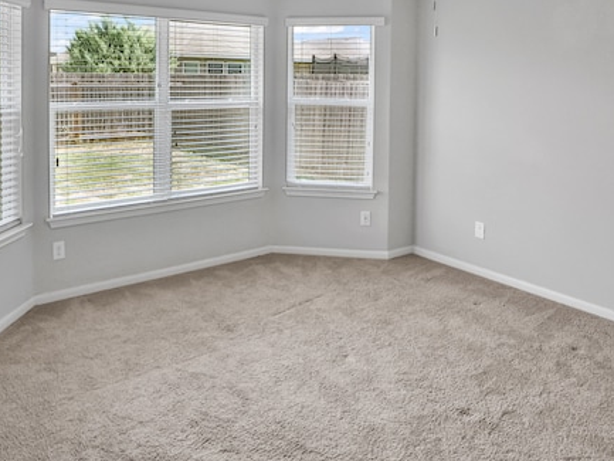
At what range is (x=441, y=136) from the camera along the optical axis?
535 centimetres

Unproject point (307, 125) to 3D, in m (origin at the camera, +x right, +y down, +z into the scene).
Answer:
(0.00, -0.86, 5.51)

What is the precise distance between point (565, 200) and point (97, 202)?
312cm

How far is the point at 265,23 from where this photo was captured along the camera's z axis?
5232 millimetres

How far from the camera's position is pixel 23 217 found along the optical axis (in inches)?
159

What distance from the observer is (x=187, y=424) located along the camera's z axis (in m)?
2.87

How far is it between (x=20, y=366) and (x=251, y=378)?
1.19m

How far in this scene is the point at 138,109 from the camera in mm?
4625

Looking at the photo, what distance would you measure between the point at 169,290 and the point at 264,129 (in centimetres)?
158

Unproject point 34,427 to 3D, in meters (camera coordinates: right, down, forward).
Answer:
(-1.15, 0.83, 2.79)

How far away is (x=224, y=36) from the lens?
5.07 m

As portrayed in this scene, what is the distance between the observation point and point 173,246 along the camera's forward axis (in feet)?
16.4

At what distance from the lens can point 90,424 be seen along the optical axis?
2.83m

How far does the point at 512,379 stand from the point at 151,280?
261 cm

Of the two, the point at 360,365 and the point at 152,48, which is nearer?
the point at 360,365

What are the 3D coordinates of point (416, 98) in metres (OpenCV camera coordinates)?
(0.88, -1.07, 5.51)

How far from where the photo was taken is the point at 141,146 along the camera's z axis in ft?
15.4

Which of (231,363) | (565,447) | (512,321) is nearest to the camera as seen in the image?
(565,447)

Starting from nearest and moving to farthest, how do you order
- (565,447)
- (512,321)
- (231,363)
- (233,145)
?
(565,447), (231,363), (512,321), (233,145)

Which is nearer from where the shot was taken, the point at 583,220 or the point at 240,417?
the point at 240,417

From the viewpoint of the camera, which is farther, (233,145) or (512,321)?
(233,145)

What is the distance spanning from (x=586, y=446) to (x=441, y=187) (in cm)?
285

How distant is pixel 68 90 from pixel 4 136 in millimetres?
617
